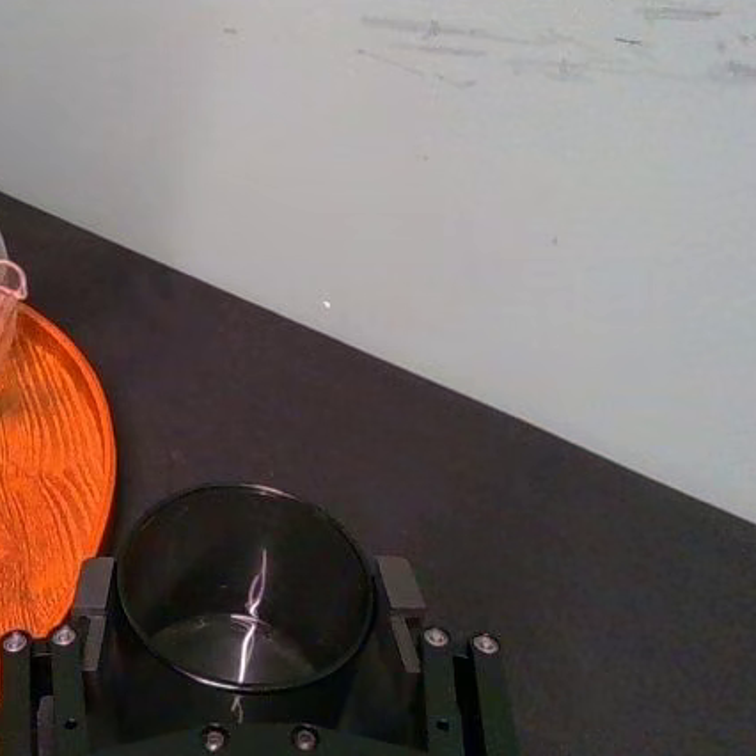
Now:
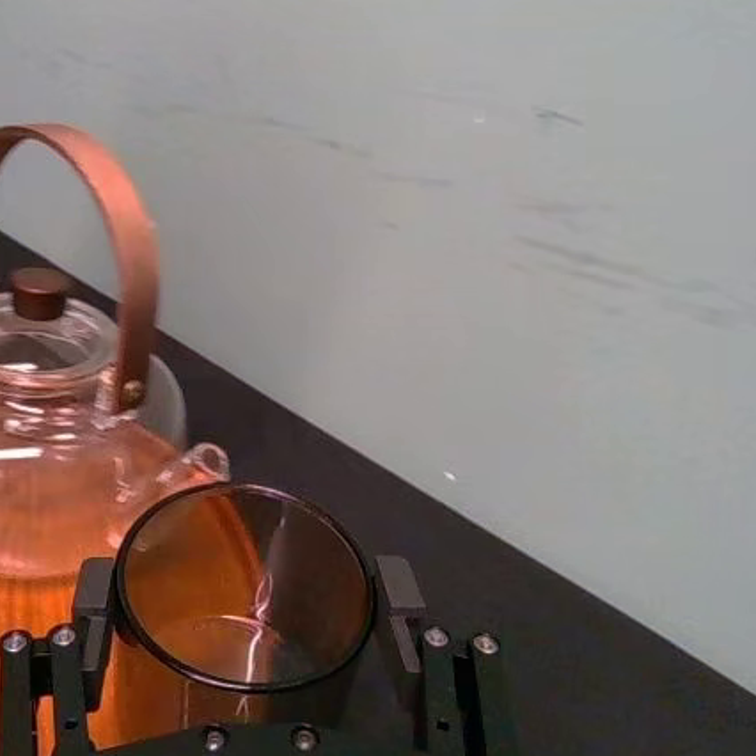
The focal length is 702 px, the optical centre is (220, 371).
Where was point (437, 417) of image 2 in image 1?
[305, 243]
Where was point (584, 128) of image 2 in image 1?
out of view
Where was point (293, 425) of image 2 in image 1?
[162, 277]
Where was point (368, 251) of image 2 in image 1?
[212, 66]
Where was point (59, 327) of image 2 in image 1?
out of view
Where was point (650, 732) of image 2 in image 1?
[525, 518]
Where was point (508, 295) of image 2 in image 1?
[359, 89]
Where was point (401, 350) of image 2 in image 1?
[261, 175]
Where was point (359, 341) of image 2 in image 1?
[217, 173]
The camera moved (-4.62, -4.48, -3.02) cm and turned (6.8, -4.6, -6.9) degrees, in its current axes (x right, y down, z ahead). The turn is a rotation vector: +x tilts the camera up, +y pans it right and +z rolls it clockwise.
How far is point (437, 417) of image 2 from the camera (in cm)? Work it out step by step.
Same point in image 1: (305, 243)
Lens distortion: small
Without the rotation = (305, 243) rotated by (-6.8, 4.6, 6.9) degrees = (371, 341)
Parallax in y = 341 - 417 = -76 px
Pixels from centre = 341 - 371 = -30 px
Depth = (focal length · move down - pixels from centre · move ahead) / parallax = (702 · (-4.48) - (-30) · (-3.02)) / (-76) = (-3144.96 - 90.6) / (-76) = -3235.56 / (-76) = 42.6 cm
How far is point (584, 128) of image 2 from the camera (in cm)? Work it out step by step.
Same point in image 1: out of view, so can't triangulate
Depth ≈ 32.9 cm
